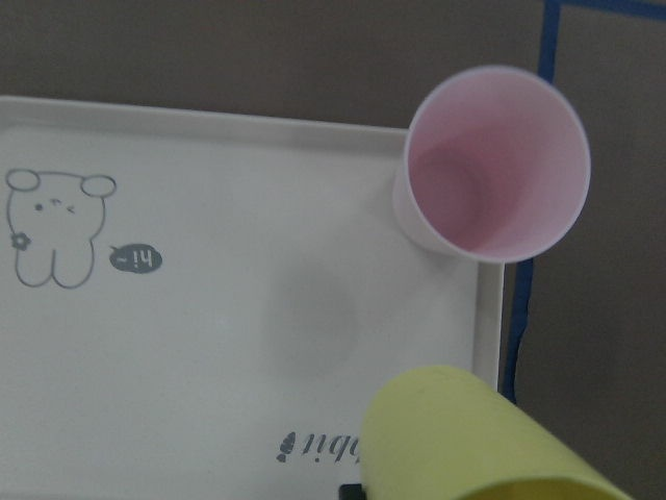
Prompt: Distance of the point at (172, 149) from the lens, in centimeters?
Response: Roughly 27.3 cm

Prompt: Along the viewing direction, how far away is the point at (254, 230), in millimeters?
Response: Roughly 273 mm

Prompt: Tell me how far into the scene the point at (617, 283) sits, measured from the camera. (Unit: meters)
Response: Roughly 0.284 m

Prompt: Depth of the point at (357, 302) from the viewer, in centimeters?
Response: Roughly 27.4 cm

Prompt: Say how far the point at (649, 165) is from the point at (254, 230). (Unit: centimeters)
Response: Roughly 23.8 cm

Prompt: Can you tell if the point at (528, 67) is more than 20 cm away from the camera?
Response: Yes

